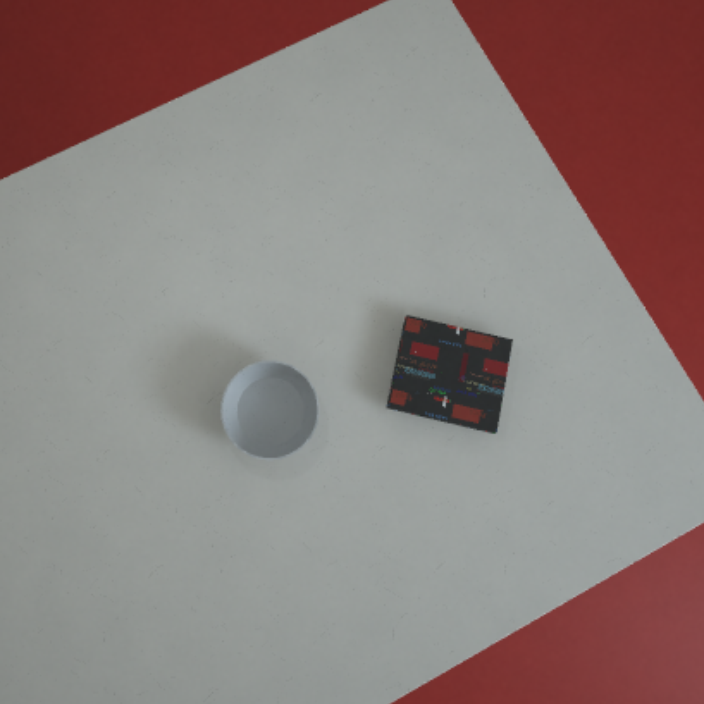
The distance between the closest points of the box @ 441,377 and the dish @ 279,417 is 9.0 centimeters.
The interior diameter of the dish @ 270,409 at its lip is 11.8 centimeters.
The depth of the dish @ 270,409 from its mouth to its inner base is 3.7 centimeters.
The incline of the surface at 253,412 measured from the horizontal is 0°.
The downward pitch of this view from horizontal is 81°.
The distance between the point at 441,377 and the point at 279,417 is 21.4 centimeters.
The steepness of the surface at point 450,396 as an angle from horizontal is 0°.
